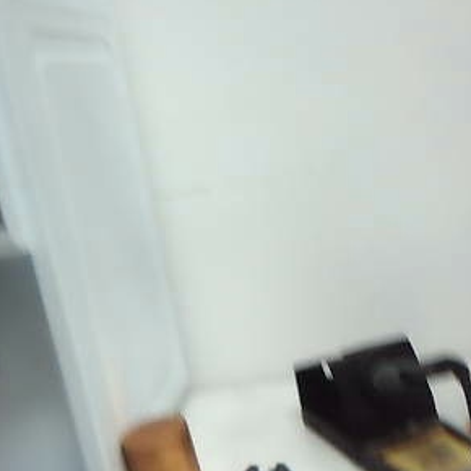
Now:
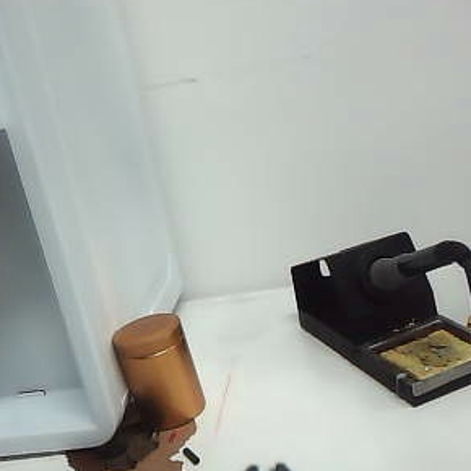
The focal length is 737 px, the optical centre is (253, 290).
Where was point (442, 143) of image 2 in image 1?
[439, 247]
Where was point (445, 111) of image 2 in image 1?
[442, 217]
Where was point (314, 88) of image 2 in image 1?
[316, 195]
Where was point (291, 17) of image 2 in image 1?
[295, 130]
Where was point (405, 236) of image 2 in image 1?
[405, 342]
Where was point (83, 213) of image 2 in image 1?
[96, 320]
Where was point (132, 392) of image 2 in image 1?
out of view
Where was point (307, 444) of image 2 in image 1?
out of view
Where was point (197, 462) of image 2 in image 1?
out of view
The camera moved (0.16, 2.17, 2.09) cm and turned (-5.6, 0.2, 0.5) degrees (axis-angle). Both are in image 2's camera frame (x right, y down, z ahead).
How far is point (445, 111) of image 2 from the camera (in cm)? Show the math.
Same point in image 1: (442, 217)
Lens distortion: small
Without the rotation = (442, 217) rotated by (5.6, -0.2, -0.5) degrees = (441, 142)
Shift in y = 142 - 111 = 31 px
Pixels from centre = 142 - 290 = -148 px
Depth = (focal length * move down - pixels from centre * move ahead) / shift = (737 * 2.17 - (-148) * 2.09) / 31 = (1599.29 - (-309.32)) / 31 = 1908.61 / 31 = 61.6 cm
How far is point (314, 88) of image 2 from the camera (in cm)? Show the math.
Same point in image 1: (316, 195)
Lens distortion: small
Without the rotation = (316, 195) rotated by (5.6, -0.2, -0.5) degrees = (313, 120)
Shift in y = 120 - 88 = 32 px
Pixels from centre = 120 - 290 = -170 px
Depth = (focal length * move down - pixels from centre * move ahead) / shift = (737 * 2.17 - (-170) * 2.09) / 32 = (1599.29 - (-355.3)) / 32 = 1954.59 / 32 = 61.1 cm
